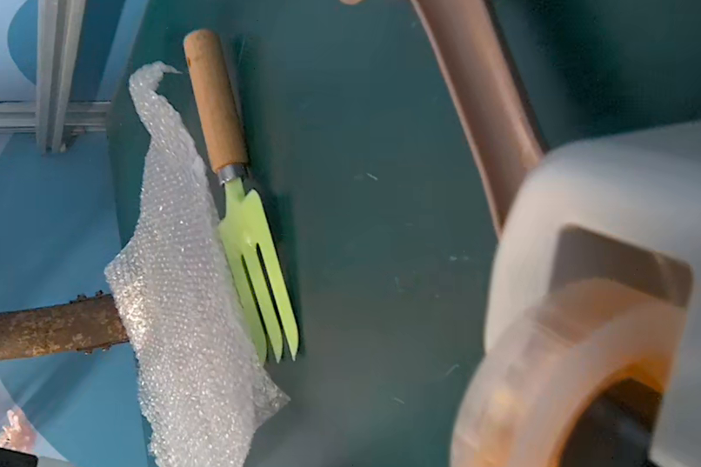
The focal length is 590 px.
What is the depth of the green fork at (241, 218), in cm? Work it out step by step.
Physical size ~ 18.8 cm
Edges: (191, 33), (280, 359)
Apparent size = sqrt((280 - 191)**2 + (359 - 33)**2) = 338 px
Depth = focal length * physical size / apparent size = 590 * 18.8 / 338 = 32.8 cm
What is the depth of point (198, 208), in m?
0.421
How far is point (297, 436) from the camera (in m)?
0.323
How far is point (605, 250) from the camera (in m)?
0.099
